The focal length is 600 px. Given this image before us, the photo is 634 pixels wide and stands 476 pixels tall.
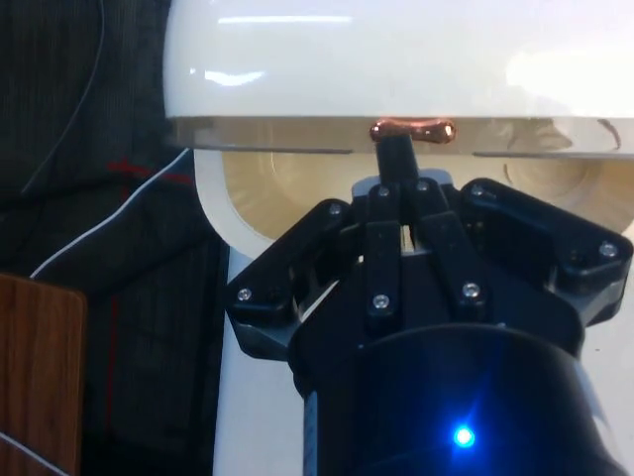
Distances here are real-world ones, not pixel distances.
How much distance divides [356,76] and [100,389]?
1.583 meters

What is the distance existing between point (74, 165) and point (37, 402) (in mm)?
883

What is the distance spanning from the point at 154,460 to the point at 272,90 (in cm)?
160.2

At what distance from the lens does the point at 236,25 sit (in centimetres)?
31.9

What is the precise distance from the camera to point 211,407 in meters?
1.615

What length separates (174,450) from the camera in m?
1.678

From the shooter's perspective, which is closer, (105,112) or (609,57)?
(609,57)

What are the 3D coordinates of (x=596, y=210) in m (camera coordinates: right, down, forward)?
(0.233, -0.032, 0.510)

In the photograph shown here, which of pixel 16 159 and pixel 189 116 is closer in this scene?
pixel 189 116

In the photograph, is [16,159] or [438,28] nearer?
[438,28]

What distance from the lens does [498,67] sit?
0.959 ft

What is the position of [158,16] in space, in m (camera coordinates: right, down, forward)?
(-0.368, -0.531, 1.389)

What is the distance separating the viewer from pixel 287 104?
0.317 metres

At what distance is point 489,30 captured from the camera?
0.291 meters

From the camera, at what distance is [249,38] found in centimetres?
31.7

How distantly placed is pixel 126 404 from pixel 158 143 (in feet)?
2.391

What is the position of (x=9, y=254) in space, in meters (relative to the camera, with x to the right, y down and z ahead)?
(-0.818, 0.015, 1.608)

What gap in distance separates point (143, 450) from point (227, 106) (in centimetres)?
158.1

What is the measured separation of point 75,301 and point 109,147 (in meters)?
0.853

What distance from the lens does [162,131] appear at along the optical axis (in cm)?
145.8

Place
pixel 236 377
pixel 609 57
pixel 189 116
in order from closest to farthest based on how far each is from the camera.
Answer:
1. pixel 609 57
2. pixel 189 116
3. pixel 236 377

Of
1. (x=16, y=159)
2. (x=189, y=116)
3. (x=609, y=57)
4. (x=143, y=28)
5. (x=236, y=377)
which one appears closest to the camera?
(x=609, y=57)

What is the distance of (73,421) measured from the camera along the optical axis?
30.74 inches
